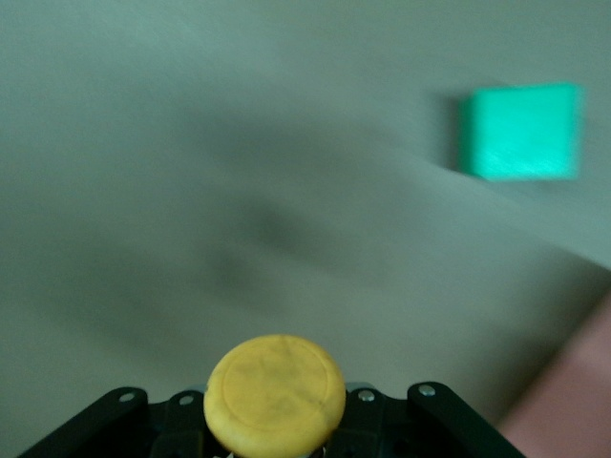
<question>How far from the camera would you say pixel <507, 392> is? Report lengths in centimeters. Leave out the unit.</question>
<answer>28.0</answer>
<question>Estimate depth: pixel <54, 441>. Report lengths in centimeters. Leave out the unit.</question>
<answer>9.0</answer>
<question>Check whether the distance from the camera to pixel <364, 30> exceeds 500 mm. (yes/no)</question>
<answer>No.</answer>
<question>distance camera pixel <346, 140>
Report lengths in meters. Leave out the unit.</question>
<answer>0.266</answer>
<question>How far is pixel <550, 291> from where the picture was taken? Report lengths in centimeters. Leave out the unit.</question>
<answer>25.9</answer>
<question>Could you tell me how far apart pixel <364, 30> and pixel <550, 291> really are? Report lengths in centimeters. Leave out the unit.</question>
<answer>22.4</answer>
